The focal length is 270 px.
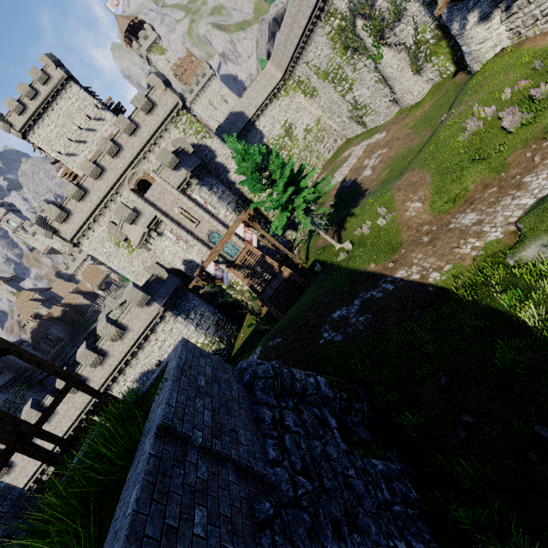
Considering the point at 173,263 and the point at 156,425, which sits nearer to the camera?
the point at 156,425

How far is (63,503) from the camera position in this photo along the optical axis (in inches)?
148

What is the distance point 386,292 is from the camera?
43.4 ft

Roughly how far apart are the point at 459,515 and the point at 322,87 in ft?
144

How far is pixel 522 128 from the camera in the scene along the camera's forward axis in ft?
44.4

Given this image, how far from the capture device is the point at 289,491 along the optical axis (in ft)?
14.8

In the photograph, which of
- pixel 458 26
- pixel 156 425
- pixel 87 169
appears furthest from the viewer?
pixel 87 169

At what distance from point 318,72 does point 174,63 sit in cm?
5424

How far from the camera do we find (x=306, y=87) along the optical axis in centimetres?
3944

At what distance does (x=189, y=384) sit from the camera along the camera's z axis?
5.46 metres

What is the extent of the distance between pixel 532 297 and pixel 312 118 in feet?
139

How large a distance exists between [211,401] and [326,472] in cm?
265

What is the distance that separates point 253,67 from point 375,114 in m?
54.5

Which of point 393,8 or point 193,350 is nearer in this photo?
point 193,350

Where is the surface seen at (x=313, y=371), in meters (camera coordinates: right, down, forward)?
(1.65, 4.03, 11.38)

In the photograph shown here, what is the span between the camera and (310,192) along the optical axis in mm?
18297

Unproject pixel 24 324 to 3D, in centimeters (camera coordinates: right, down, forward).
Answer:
(-5864, 1177, 6438)

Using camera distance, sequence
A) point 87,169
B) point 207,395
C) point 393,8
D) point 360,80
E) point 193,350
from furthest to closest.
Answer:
1. point 360,80
2. point 87,169
3. point 393,8
4. point 193,350
5. point 207,395

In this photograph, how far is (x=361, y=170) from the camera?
96.9 ft

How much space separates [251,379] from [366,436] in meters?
3.58

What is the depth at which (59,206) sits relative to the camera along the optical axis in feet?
96.7

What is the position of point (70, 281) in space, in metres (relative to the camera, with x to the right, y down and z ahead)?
(-58.82, 2.11, 79.25)

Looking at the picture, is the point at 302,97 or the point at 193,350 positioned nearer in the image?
the point at 193,350
